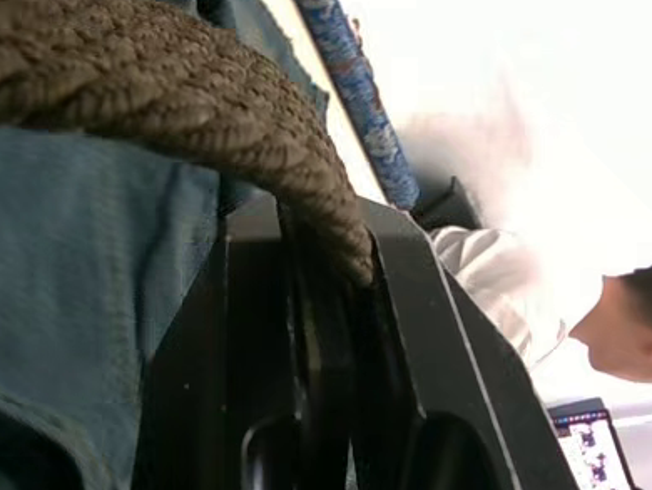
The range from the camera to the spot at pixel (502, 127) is 107.9 centimetres.
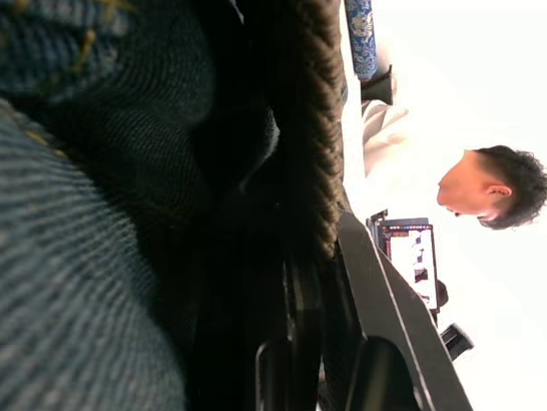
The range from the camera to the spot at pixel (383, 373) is 5.7 centimetres.
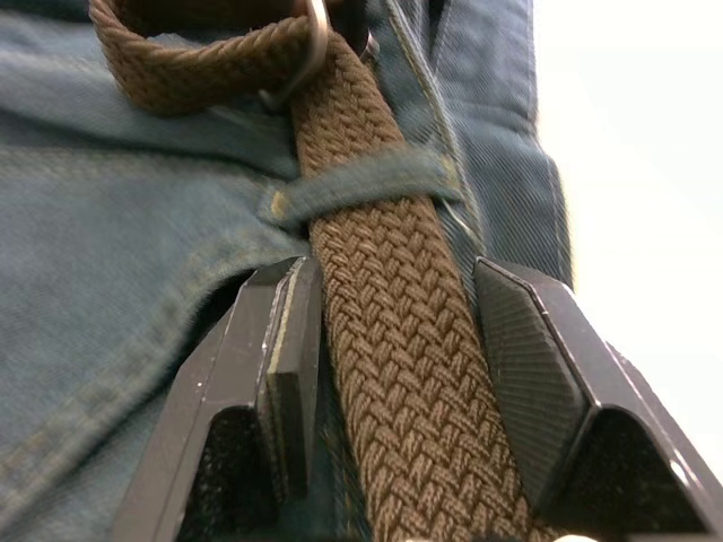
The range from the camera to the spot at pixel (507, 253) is 11.7 centimetres.
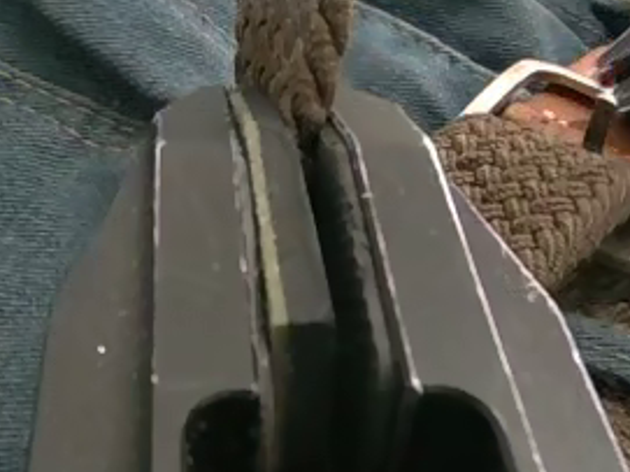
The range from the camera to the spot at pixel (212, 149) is 7.3 centimetres.
